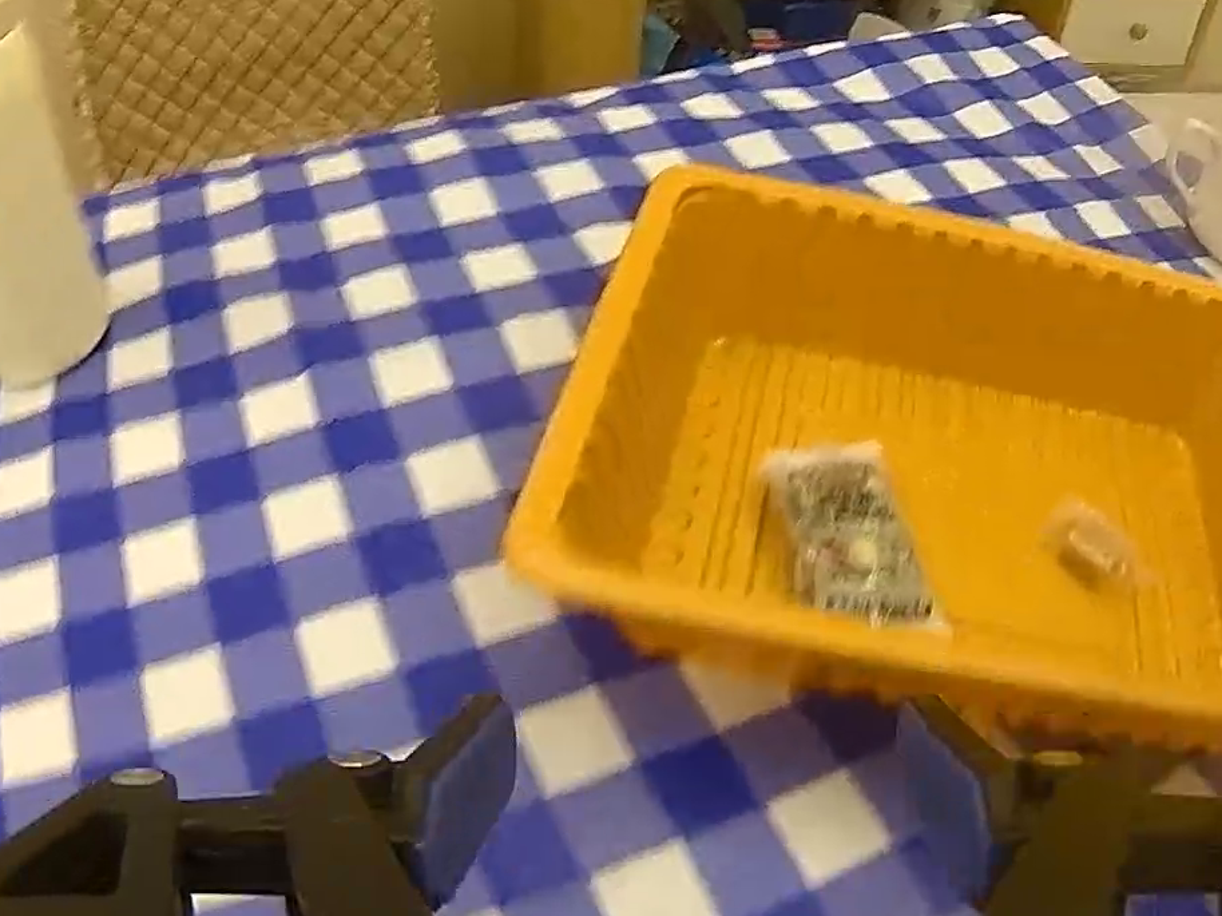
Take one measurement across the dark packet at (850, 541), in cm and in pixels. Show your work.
Physical span ~ 4.2 cm
Opposite edges: (791, 564), (905, 521)
Span in pixels = sqrt((905 - 791)**2 + (564 - 521)**2) = 122 px
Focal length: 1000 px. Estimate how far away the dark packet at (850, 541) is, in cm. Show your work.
Depth = focal length * physical span / span in pixels = 1000 * 4.2 / 122 = 34.4 cm
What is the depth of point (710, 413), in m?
0.390
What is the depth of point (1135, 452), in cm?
40.2
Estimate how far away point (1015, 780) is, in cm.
9.8
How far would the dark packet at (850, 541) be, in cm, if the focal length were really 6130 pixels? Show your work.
Depth = focal length * physical span / span in pixels = 6130 * 4.2 / 122 = 211.0 cm
